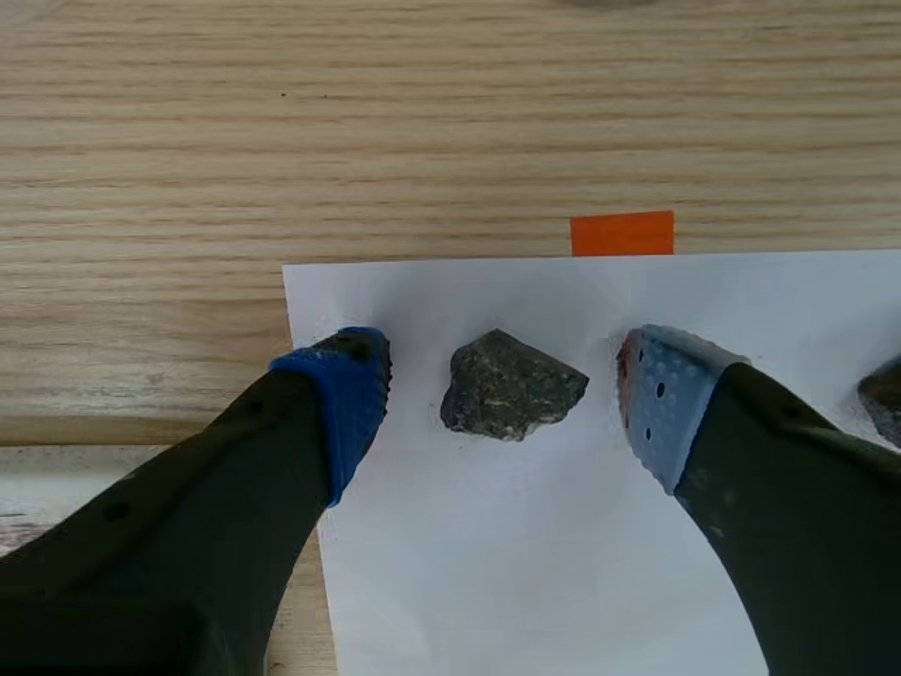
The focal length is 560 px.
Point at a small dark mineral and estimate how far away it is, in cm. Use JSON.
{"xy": [508, 390], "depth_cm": 10.2}
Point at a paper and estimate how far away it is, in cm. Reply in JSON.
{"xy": [537, 556], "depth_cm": 13.8}
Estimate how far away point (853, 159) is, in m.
0.104
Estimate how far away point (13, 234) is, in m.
0.113
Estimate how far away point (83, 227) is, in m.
0.112
